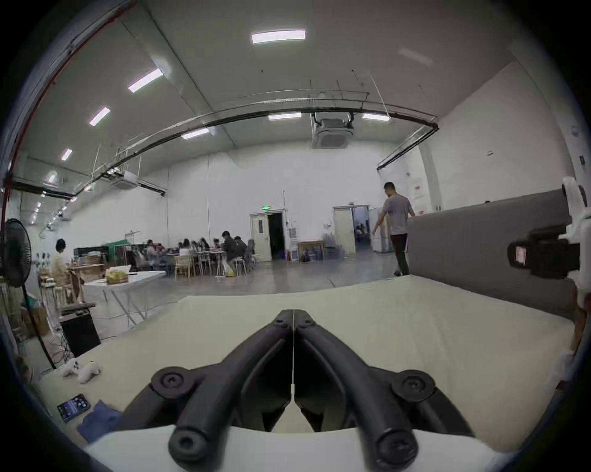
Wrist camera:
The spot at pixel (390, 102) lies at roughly 416 centimetres from the camera.
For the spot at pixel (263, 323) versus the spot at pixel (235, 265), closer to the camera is the spot at pixel (263, 323).
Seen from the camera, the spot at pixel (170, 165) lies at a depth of 705 centimetres.
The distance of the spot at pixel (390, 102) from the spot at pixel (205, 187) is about 828 centimetres.
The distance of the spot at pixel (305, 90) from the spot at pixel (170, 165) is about 742 centimetres.
